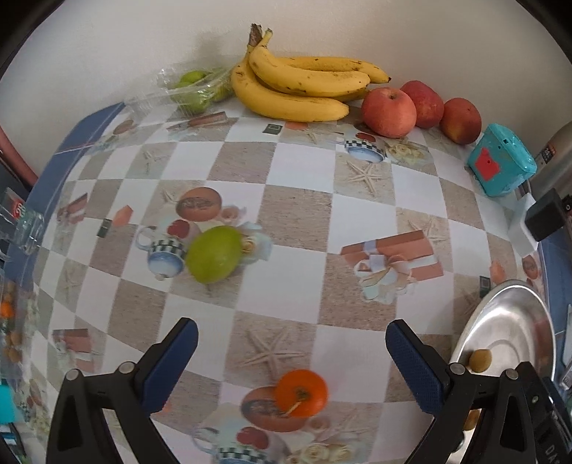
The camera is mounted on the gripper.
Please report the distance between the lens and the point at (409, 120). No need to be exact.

22 centimeters.

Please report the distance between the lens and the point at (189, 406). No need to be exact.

13 centimeters.

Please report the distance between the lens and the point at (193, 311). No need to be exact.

17 centimeters.

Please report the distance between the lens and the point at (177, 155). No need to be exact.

25 centimeters.

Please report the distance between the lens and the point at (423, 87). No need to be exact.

24 centimeters.

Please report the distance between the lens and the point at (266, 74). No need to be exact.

24 centimeters.

